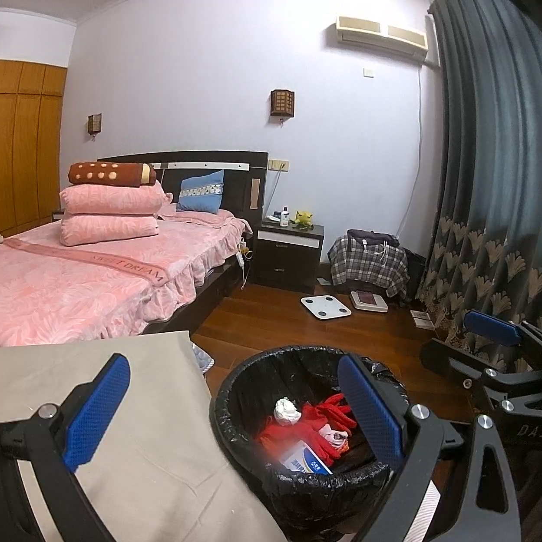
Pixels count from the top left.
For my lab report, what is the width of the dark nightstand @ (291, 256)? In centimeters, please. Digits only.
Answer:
49
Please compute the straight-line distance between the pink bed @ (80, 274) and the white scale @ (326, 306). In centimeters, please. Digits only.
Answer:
153
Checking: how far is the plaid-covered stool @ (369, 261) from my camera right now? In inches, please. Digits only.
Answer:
72
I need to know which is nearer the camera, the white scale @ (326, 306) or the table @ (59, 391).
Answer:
table
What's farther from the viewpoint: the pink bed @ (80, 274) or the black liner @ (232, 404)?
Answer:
pink bed
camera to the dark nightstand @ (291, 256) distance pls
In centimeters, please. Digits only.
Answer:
193
